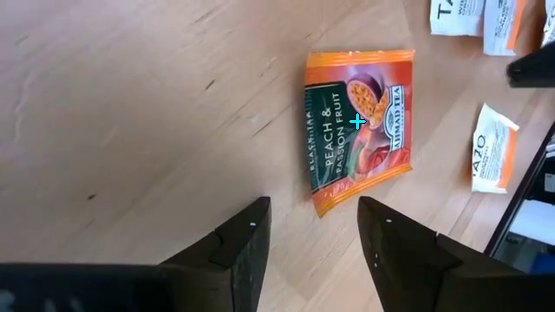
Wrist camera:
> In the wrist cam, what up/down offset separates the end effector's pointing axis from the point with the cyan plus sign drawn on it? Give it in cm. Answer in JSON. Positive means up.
{"up_cm": 2.9}
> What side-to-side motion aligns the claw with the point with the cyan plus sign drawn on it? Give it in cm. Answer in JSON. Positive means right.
{"right_cm": 2.3}
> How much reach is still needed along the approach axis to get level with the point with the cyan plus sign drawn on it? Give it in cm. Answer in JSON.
{"value_cm": 2.2}
